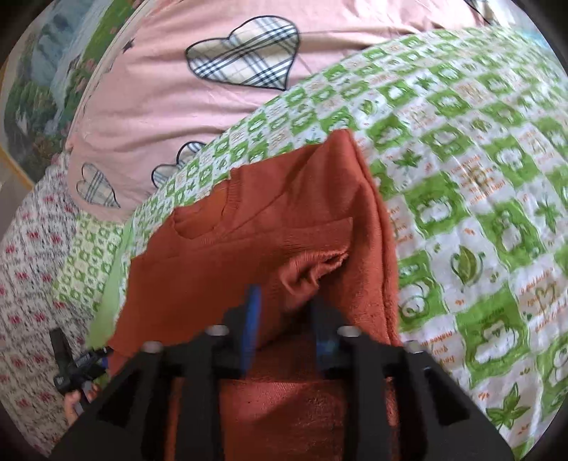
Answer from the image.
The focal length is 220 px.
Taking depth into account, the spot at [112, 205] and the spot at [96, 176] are 12.2 centimetres apart.
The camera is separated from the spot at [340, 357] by 6.8 centimetres.
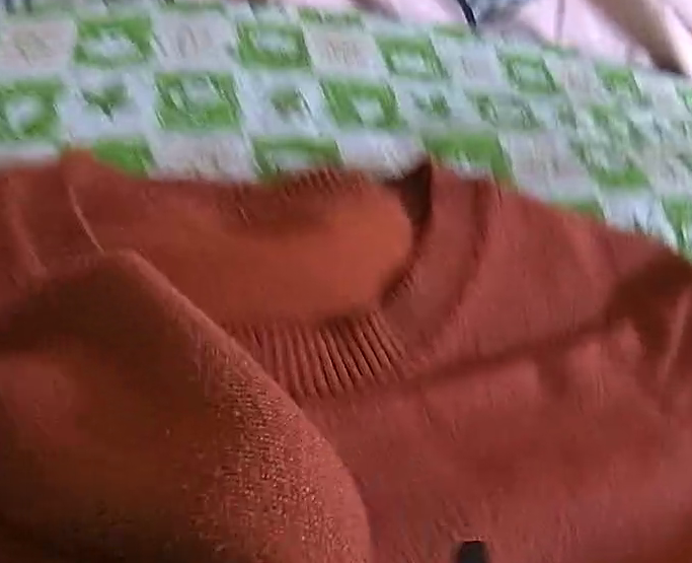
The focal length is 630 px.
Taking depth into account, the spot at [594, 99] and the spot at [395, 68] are 13.6 centimetres apart.
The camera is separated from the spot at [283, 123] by 28.1 centimetres.
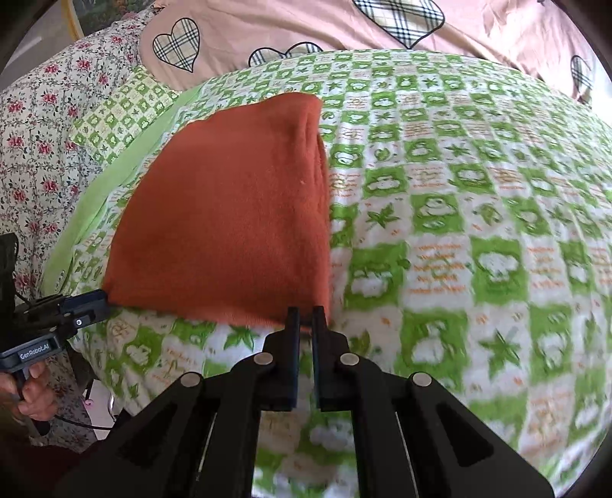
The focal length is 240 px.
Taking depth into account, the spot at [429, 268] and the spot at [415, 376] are 7.8 centimetres apart.
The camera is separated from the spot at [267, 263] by 14.2 centimetres.
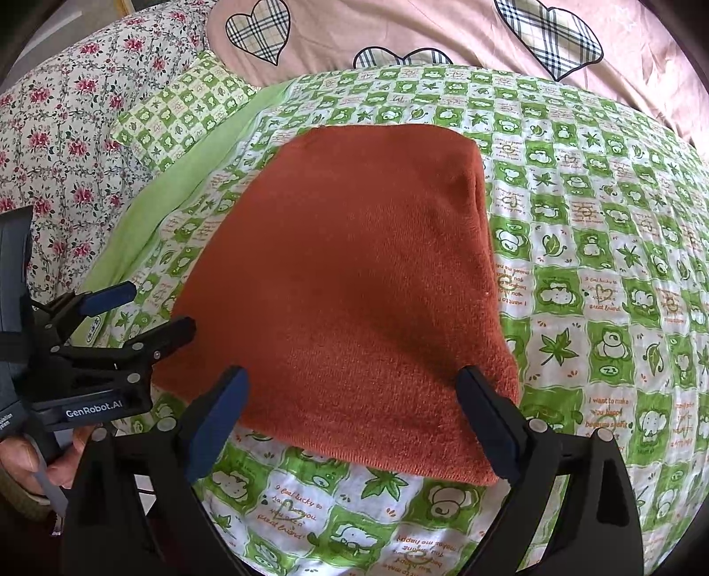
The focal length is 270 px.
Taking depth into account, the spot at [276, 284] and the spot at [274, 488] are 12.9 centimetres apart.
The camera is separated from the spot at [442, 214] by 17.0 centimetres.
